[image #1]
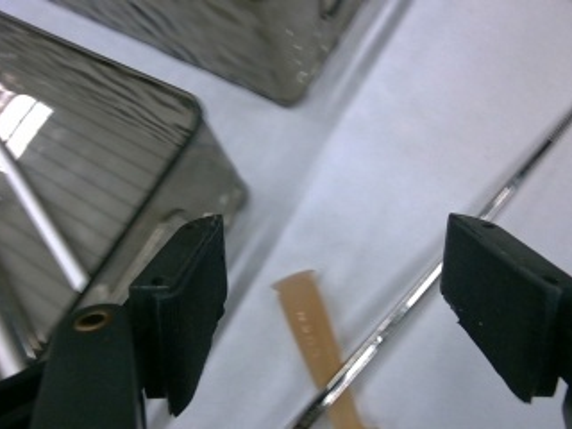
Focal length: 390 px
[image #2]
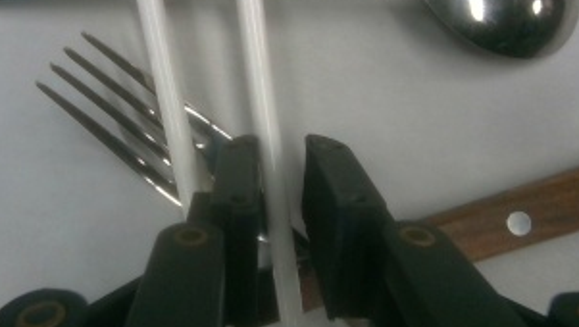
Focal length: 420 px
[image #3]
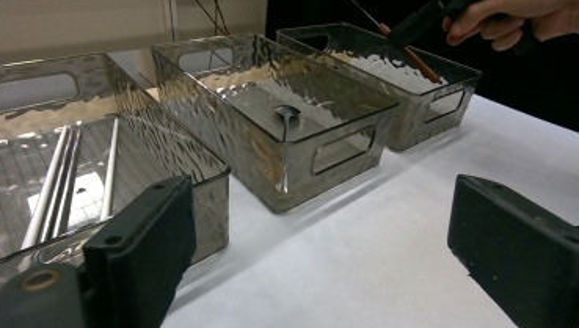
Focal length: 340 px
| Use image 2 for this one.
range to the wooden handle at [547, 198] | 5 in |
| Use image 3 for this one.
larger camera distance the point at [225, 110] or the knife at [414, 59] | the knife at [414, 59] |
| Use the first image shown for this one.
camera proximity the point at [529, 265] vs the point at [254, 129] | the point at [529, 265] |
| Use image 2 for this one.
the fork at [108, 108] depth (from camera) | 4 in |
